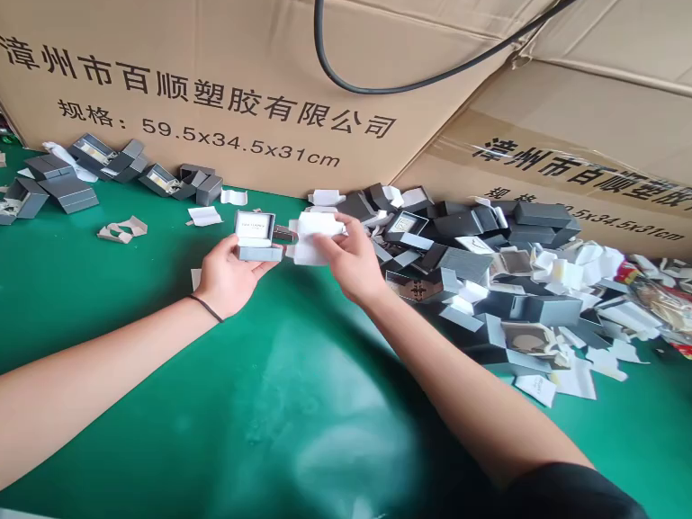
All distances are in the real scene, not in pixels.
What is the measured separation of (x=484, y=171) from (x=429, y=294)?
0.25 m

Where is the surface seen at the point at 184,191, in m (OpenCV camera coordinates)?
(-0.242, -0.137, 0.383)

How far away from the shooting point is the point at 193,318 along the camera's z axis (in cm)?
25.5

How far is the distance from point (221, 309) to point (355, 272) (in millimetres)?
146

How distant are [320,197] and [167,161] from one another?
0.834 feet

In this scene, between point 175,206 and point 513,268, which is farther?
point 513,268

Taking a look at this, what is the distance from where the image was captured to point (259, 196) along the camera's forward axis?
1.492 ft

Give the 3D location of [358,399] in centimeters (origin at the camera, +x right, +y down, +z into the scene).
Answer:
(0.8, 18.8, 32.3)

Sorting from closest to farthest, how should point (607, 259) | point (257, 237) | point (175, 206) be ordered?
point (257, 237) < point (175, 206) < point (607, 259)

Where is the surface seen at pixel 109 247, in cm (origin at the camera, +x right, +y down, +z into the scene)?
(-28.4, -1.7, 28.8)

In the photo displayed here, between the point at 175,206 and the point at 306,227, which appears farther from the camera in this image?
the point at 175,206

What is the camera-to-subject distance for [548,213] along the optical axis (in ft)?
1.57

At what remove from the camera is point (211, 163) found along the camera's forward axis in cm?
39.0

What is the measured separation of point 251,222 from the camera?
0.32 m

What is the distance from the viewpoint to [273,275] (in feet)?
1.18

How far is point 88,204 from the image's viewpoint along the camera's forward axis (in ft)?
0.99

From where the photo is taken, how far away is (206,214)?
15.13 inches

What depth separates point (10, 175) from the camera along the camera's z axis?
0.932 feet

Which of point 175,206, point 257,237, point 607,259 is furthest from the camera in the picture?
point 607,259

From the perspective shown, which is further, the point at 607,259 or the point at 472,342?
the point at 607,259

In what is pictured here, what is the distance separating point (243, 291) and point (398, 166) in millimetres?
336

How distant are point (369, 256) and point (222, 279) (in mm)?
157

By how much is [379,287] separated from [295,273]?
4.45 inches
